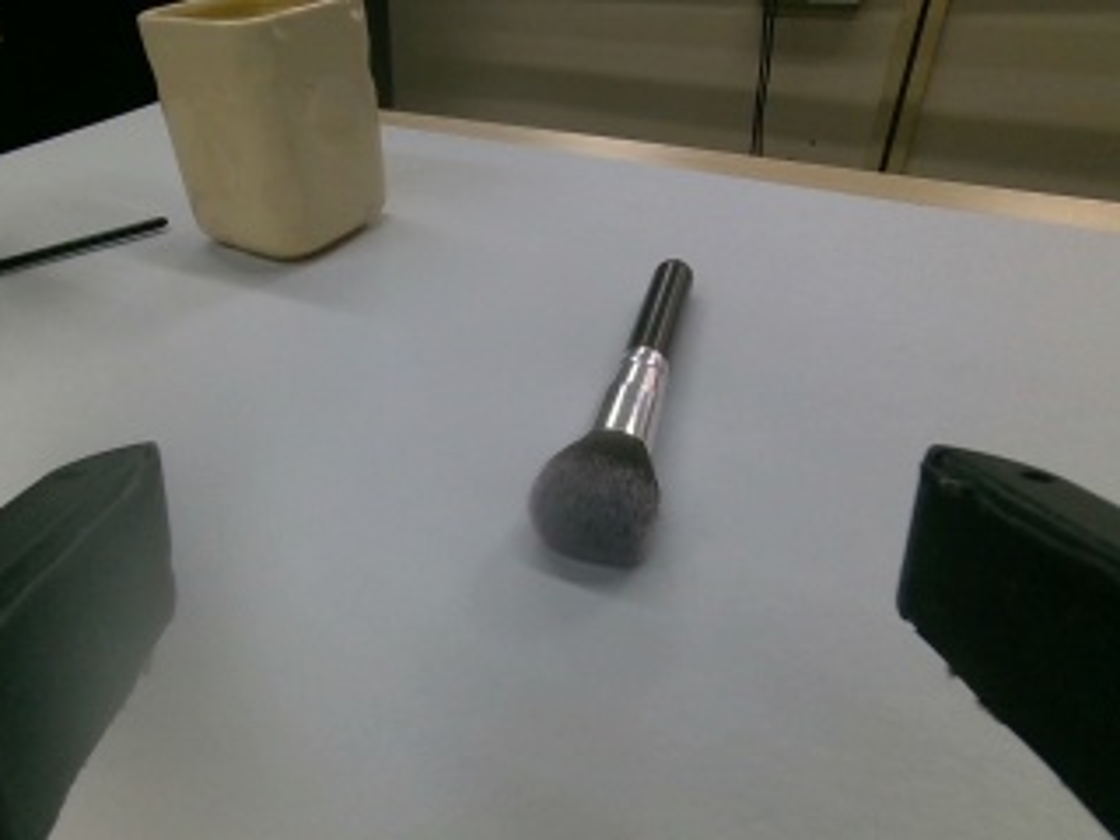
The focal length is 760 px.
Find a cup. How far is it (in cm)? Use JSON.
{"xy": [260, 75], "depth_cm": 31.5}
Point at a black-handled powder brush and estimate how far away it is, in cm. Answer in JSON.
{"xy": [596, 495], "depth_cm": 19.4}
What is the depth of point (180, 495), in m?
0.240
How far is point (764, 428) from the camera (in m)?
0.245
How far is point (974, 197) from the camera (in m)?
0.426
